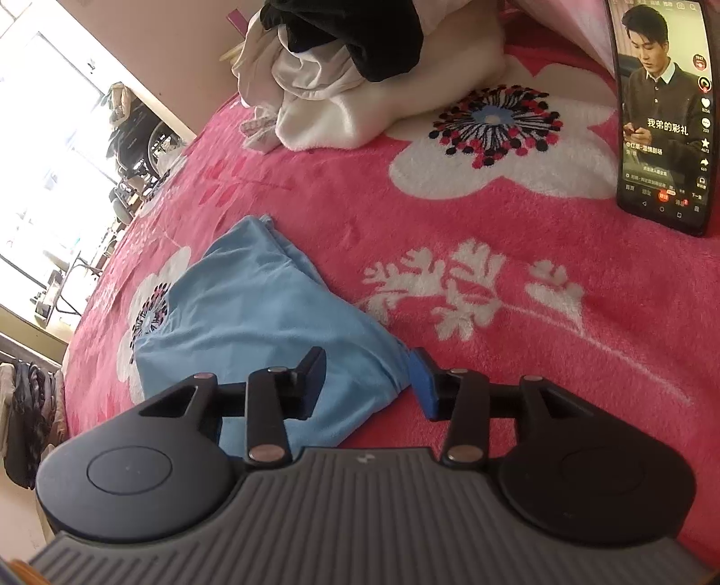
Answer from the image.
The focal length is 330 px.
depth to point (333, 265) (centimetres) = 27.5
closer one (point (142, 56), point (375, 133)) = point (375, 133)
distance camera to point (366, 192) (centimetres) = 30.3
